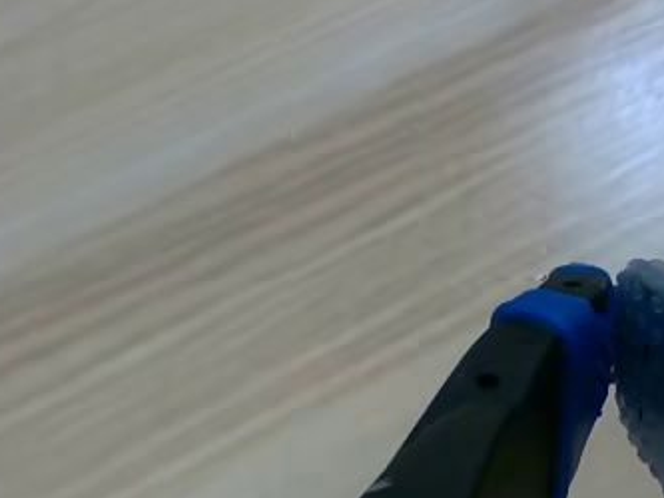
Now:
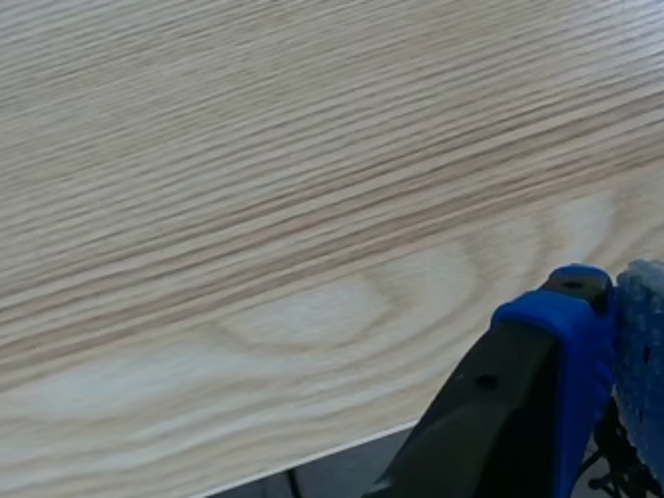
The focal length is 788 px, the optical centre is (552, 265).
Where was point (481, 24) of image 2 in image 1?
out of view
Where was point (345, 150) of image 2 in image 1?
out of view
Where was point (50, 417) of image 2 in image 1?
out of view
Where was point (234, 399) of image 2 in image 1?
out of view
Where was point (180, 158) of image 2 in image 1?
out of view
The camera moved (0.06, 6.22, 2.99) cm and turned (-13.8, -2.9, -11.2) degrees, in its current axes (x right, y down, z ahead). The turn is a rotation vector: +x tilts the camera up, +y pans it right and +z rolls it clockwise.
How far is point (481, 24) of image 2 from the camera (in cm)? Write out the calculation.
Same point in image 1: out of view, so can't triangulate
Depth: about 17.5 cm
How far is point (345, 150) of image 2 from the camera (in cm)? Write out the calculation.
Same point in image 1: out of view, so can't triangulate
Depth: about 17.2 cm
